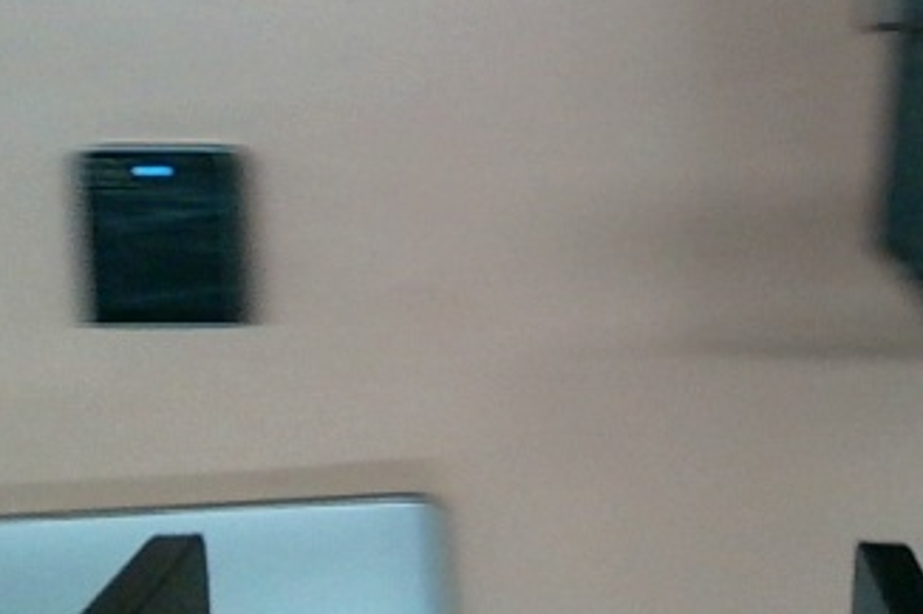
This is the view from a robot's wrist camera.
A grasp on the black phone at (x=162, y=207) requires a jaw opening of about 71 mm.
In camera coordinates, the black phone at (x=162, y=207) has a depth of 499 mm.
